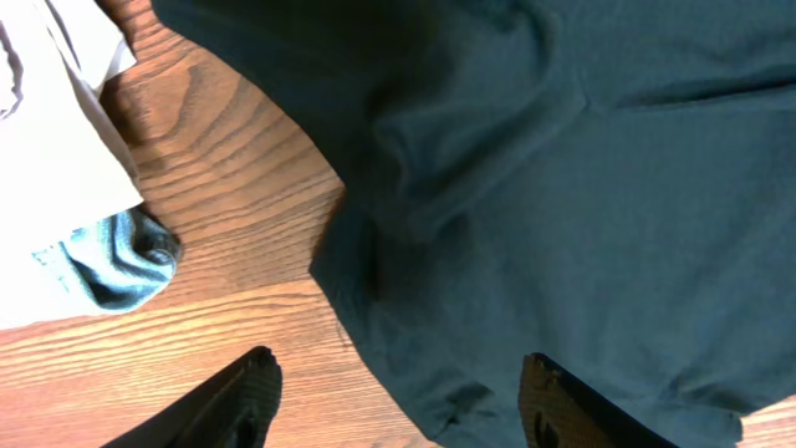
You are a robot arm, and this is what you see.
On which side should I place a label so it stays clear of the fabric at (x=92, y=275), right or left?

Right

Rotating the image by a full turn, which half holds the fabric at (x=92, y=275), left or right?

Left

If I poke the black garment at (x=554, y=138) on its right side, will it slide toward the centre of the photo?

Yes

